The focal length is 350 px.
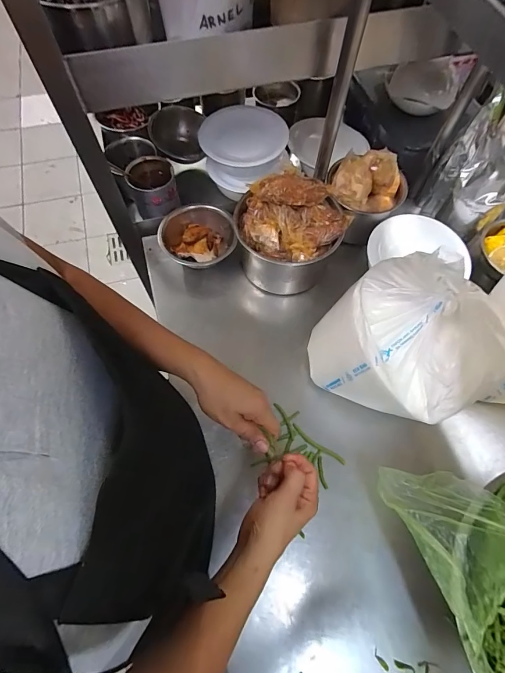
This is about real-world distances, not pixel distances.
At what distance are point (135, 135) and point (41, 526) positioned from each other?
2.847ft

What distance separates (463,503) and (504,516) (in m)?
0.042

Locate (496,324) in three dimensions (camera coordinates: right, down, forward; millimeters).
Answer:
(318, -16, 461)

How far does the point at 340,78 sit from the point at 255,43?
0.496 ft

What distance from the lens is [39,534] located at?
17.9cm

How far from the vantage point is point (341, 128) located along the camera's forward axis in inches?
34.79

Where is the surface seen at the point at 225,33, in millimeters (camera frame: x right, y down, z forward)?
(-37, -415, 483)

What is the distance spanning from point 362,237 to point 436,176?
0.210 metres

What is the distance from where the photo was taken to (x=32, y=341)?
0.219 metres

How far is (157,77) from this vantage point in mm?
517

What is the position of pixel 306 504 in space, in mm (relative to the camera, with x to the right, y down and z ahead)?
(64, 199, 418)

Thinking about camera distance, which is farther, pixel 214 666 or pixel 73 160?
pixel 73 160

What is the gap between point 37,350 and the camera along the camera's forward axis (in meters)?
0.219

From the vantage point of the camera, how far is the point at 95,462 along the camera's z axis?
233 mm

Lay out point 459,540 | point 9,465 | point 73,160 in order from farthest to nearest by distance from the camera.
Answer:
point 73,160, point 459,540, point 9,465

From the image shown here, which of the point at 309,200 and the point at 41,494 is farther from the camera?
the point at 309,200

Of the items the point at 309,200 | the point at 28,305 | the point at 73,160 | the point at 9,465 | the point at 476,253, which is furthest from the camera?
the point at 73,160

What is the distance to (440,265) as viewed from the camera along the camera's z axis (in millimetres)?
499

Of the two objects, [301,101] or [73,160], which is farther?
[73,160]

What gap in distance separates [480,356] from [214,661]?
1.473 ft

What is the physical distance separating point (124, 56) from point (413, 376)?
58.5 centimetres

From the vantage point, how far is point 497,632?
0.376 meters

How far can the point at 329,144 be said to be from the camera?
26.59 inches
